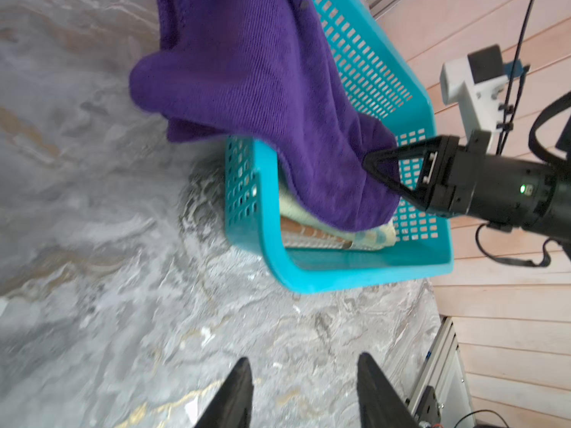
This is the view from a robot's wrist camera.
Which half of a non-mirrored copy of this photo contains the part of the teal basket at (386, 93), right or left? Right
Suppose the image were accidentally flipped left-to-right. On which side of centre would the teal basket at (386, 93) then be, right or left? Left
